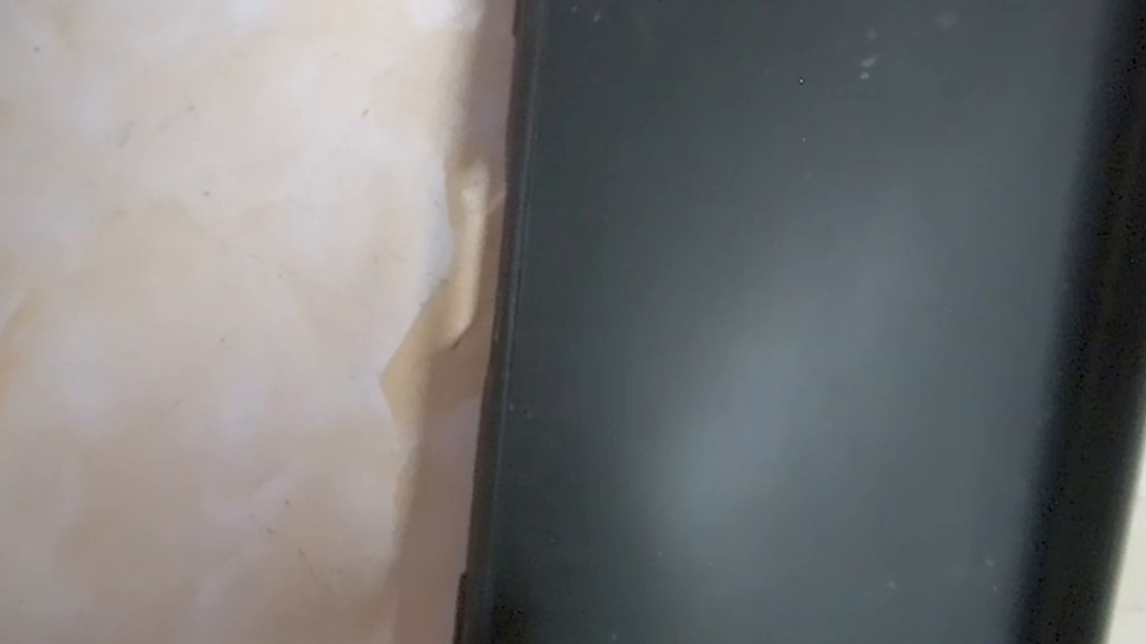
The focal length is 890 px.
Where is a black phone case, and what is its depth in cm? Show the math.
Position in the image: (807, 481)
Opposite edges: (488, 391), (1133, 478)
Apparent size = √((1133 − 488)² + (478 − 391)²) = 651 px
True size ≈ 7.8 cm
Distance from the camera = focal length × true size / apparent size = 890 × 7.8 / 651 = 10.7 cm
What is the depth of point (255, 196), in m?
0.101
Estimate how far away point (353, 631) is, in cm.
10.8
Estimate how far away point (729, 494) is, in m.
0.106
